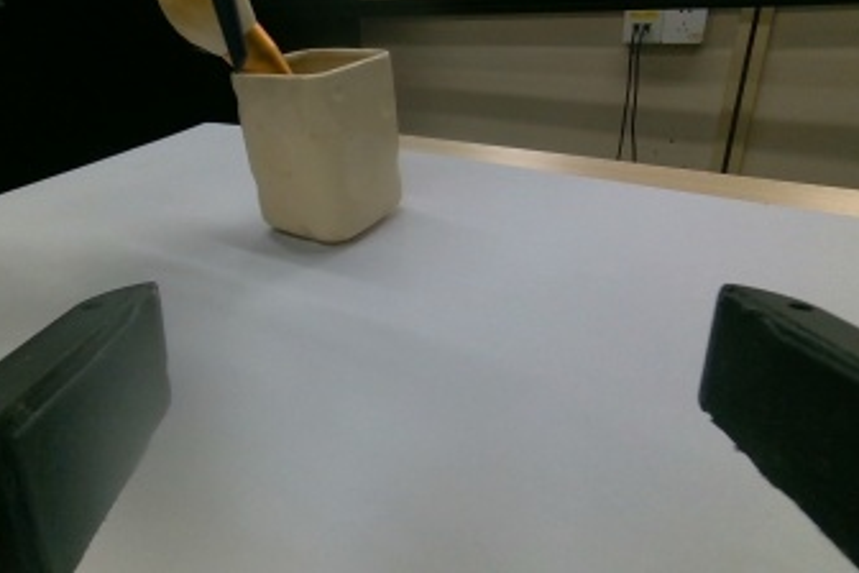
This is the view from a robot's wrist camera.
(1) Measure the width of the cup at pixel (318, 111) from the image. (Unit: centimetres) Reply in plain English.
Solution: Maybe 9.7 cm.
(2) What is the distance between the camera and the cup at pixel (318, 111), in centimetres? Reply in plain English.
Solution: It's roughly 31.2 cm from the lens.
